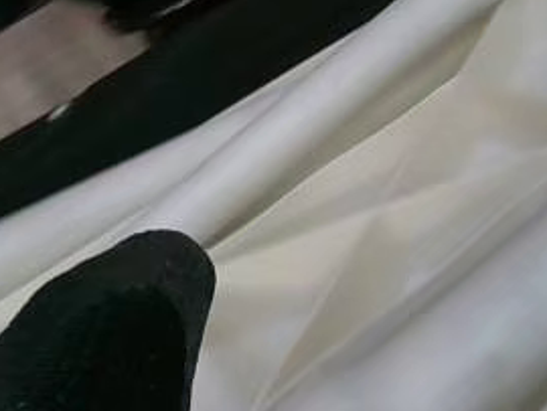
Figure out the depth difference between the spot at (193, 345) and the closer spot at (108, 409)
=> 2.2 centimetres.
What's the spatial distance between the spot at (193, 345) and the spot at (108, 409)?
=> 2.2 centimetres.
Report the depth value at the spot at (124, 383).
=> 7.8 centimetres.
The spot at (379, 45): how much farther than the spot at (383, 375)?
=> 18.0 centimetres.
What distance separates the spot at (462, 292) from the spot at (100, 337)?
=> 14.1 centimetres.
